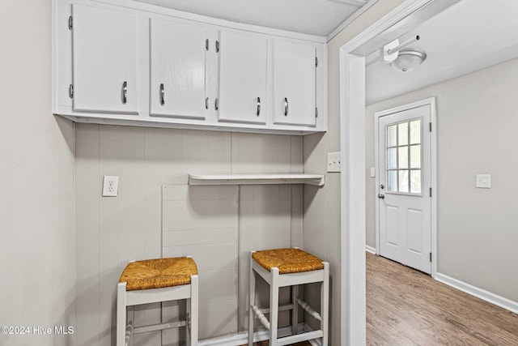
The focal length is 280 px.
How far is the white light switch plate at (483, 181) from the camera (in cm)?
283.0
